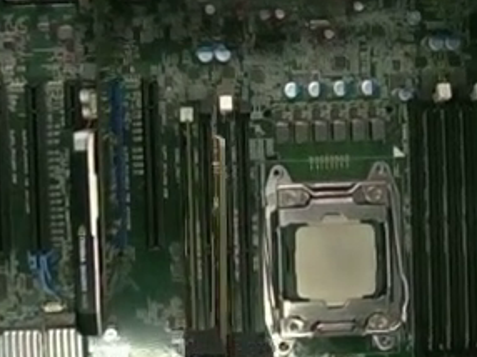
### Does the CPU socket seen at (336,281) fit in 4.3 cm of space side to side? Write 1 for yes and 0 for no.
0

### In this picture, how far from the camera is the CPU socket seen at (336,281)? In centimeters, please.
Estimated at 35.1 cm.

